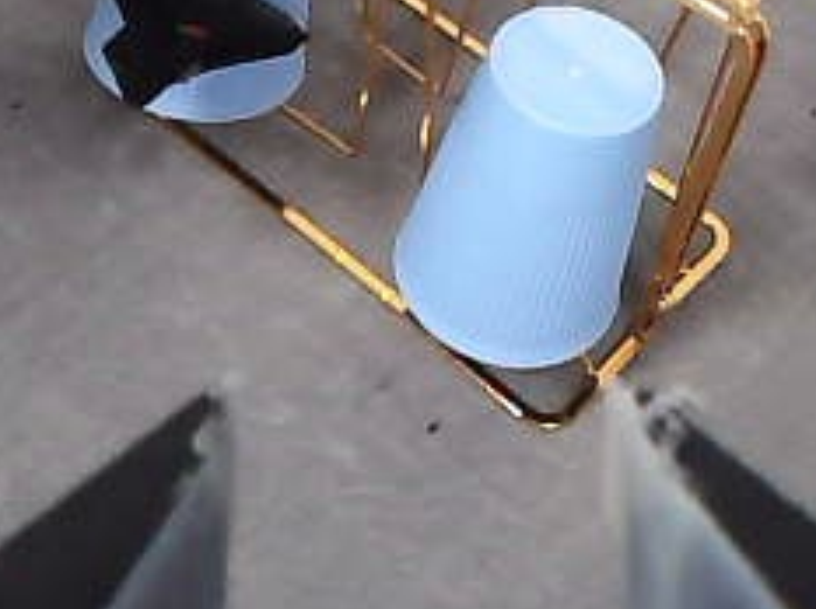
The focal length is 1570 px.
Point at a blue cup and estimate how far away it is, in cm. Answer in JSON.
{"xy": [513, 239], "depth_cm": 49.7}
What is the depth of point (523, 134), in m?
0.472
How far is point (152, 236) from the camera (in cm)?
59.7
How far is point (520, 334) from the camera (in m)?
0.525
